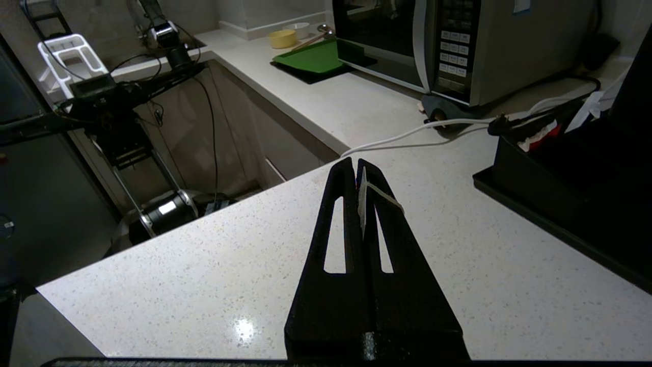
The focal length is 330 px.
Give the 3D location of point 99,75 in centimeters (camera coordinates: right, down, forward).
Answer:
(-74.2, -37.0, 107.4)

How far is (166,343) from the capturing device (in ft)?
1.166

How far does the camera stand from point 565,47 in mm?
685

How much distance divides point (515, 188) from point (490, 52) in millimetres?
278

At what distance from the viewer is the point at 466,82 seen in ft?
2.002

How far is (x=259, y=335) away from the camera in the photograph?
350mm

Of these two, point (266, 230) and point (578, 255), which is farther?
point (266, 230)

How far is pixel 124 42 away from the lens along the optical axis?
1.696 m

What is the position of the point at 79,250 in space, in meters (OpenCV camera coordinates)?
(-1.205, 0.300, 1.604)

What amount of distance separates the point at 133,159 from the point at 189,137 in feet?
1.455

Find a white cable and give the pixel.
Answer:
(392,139)

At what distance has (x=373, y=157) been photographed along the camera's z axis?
58.6 cm

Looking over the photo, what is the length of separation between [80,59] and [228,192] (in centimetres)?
96.0

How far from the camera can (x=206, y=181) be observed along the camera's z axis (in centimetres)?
183.2

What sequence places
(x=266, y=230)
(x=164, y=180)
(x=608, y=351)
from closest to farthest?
(x=608, y=351), (x=266, y=230), (x=164, y=180)

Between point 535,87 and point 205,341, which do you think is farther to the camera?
point 535,87

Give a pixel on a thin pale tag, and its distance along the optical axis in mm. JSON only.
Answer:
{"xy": [361, 202], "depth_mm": 107}

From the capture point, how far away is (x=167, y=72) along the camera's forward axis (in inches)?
51.96

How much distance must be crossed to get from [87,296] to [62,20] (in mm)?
1160
